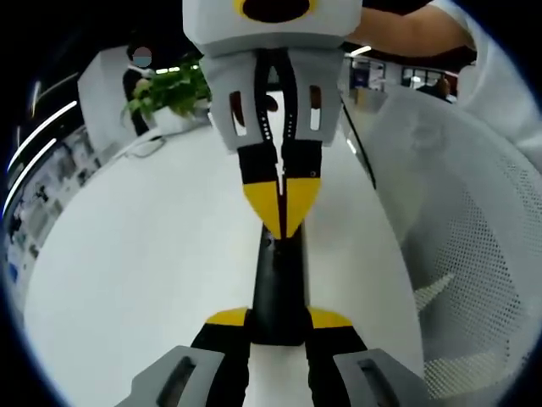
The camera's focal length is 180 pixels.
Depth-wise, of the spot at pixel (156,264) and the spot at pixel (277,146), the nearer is the spot at pixel (156,264).
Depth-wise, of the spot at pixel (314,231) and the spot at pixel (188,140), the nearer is the spot at pixel (314,231).
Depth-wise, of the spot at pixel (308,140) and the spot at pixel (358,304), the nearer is the spot at pixel (308,140).
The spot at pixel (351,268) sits 14.7 centimeters from the camera.
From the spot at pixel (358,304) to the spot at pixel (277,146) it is 31.1 centimeters.
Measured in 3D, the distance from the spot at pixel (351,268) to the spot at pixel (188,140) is 55.0 centimeters.
